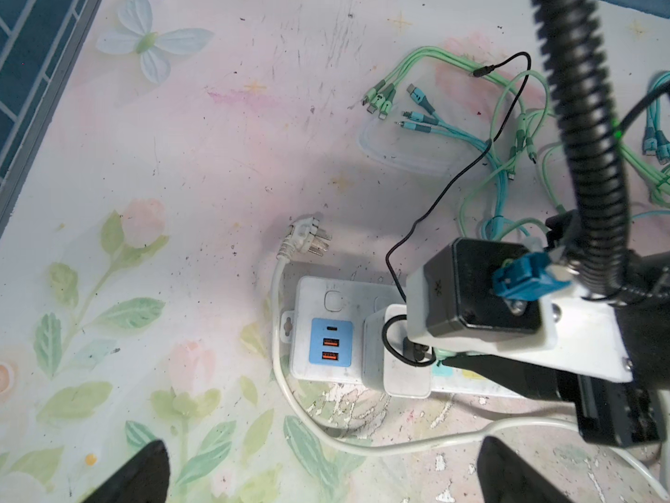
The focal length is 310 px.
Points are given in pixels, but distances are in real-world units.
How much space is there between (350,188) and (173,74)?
221mm

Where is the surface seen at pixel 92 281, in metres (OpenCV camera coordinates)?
(-0.214, 0.025, 0.266)

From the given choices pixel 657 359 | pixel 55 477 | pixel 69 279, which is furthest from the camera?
pixel 69 279

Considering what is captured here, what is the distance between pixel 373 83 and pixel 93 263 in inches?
13.10

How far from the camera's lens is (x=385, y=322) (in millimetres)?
205

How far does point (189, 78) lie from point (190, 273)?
20.0cm

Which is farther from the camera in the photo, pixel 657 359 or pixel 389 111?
pixel 389 111

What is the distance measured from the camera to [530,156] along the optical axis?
35.3 cm

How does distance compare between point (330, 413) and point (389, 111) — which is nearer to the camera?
point (330, 413)

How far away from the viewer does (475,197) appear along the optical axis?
0.345m

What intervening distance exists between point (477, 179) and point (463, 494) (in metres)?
0.282

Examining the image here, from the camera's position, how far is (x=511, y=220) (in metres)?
0.343

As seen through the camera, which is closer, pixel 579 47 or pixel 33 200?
pixel 579 47

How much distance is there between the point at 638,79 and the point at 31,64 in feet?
2.373

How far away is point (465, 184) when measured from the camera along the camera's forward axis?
0.348 meters

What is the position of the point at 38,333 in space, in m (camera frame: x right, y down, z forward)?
(-0.249, 0.064, 0.248)

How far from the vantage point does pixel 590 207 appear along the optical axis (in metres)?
0.077

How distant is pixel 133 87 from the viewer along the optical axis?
1.067 ft

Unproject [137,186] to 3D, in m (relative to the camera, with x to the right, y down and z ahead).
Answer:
(-0.189, -0.057, 0.296)

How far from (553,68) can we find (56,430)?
13.87 inches

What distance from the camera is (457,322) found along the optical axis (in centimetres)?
10.7

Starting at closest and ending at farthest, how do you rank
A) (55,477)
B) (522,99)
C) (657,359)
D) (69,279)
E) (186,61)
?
(657,359), (55,477), (69,279), (186,61), (522,99)

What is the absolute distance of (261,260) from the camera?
0.958 ft
